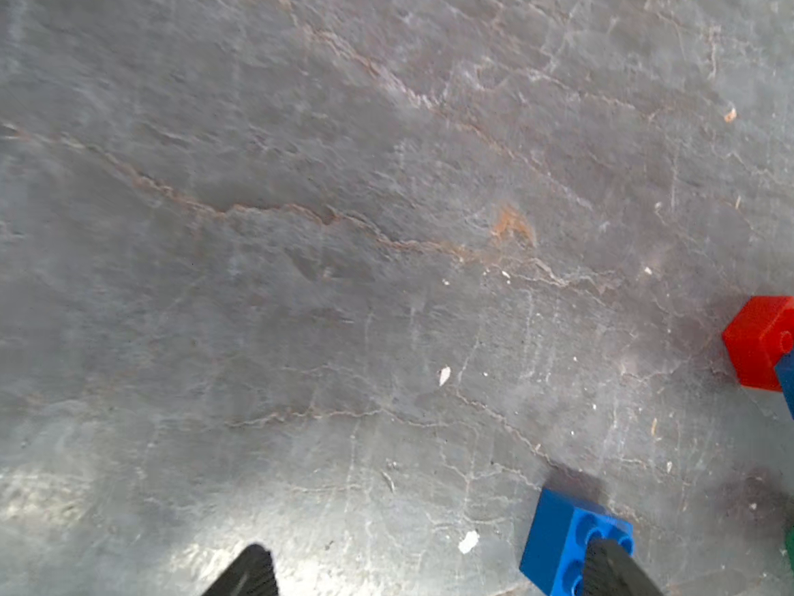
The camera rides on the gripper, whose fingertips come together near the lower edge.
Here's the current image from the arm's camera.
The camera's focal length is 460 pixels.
- How far apart sideways are the gripper tips and the red lego brick near (768, 324), and in what direction?
- Right 0.161 m.
- Would the gripper have to move left or right to meet the small blue lego brick near (572, 520)?
- Right.
- The small blue lego brick near (572, 520): still ahead of the fingertips after they advance 0.1 m in the direction they face?
- No.
